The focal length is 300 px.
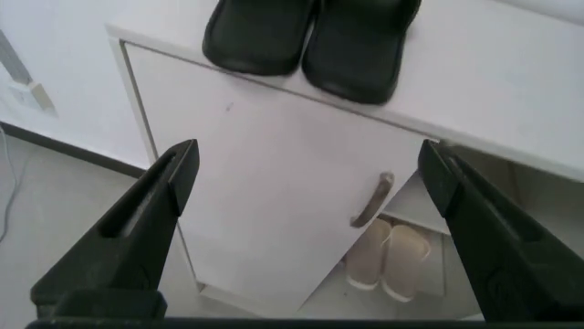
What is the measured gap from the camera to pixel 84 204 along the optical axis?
0.97m

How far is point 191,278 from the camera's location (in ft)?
2.91

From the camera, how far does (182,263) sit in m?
0.90

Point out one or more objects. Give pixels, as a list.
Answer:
- closed door (265, 183)
